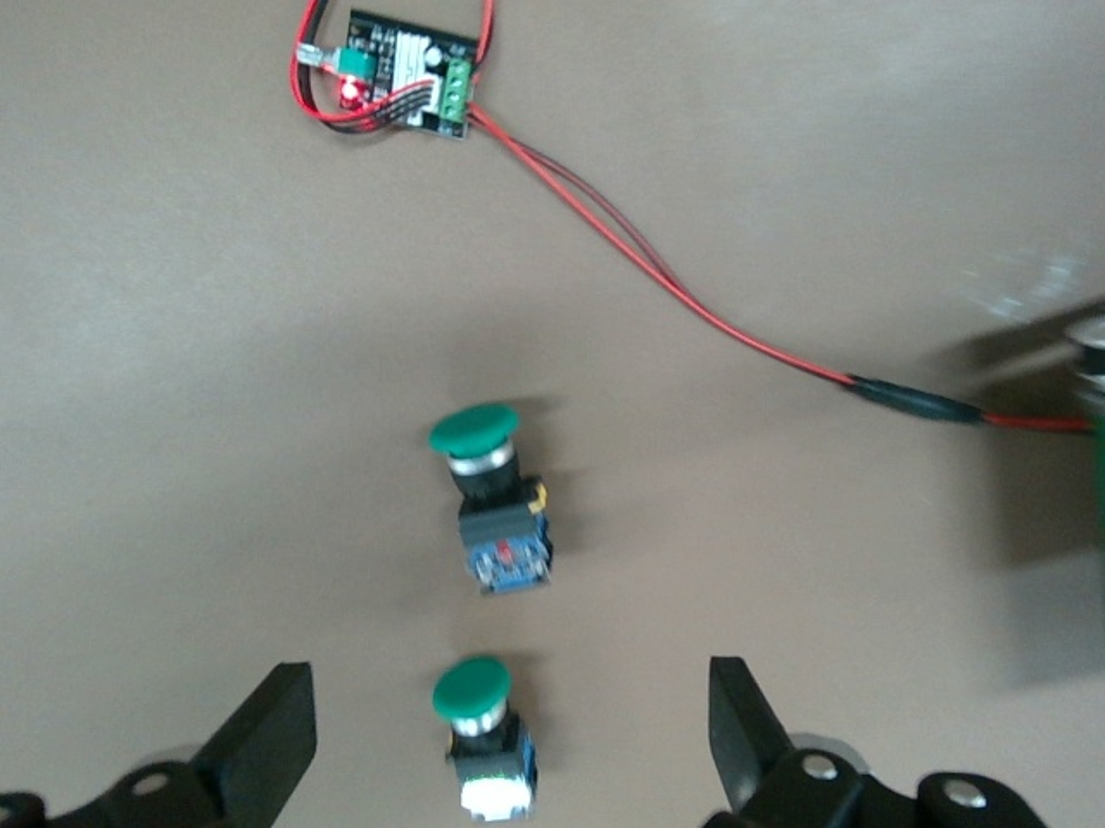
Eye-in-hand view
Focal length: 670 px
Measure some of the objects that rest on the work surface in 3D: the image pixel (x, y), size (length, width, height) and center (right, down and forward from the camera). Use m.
green push button switch: [477, 430], [0.035, 0.014, 0.031], [-0.032, 0.006, 0.284] m
green push button switch: [472, 689], [0.035, 0.011, 0.034], [-0.039, 0.131, 0.323] m

